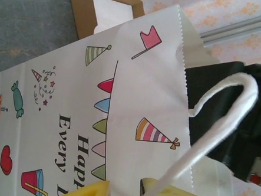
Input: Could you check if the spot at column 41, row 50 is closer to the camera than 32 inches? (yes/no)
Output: yes
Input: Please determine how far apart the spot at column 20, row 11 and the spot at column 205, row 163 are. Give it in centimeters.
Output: 34.4 centimeters
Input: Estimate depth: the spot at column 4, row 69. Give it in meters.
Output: 0.324 meters
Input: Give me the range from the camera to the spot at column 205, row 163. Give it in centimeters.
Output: 22.8 centimeters
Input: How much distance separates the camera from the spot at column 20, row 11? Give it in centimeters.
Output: 36.1 centimeters
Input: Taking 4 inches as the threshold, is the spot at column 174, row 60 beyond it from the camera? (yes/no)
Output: yes
